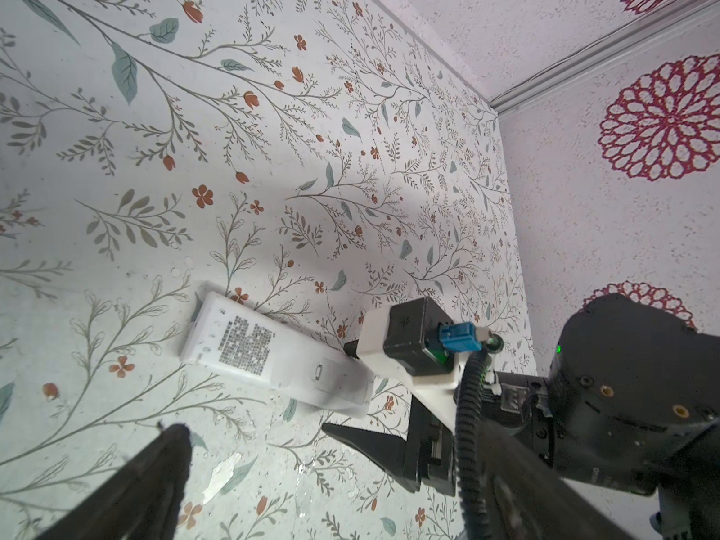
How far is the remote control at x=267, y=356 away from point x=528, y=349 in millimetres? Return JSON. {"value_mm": 640}
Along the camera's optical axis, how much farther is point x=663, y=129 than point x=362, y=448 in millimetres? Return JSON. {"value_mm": 402}
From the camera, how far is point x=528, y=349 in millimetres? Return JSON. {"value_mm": 688}
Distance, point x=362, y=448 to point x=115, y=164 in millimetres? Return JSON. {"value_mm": 249}
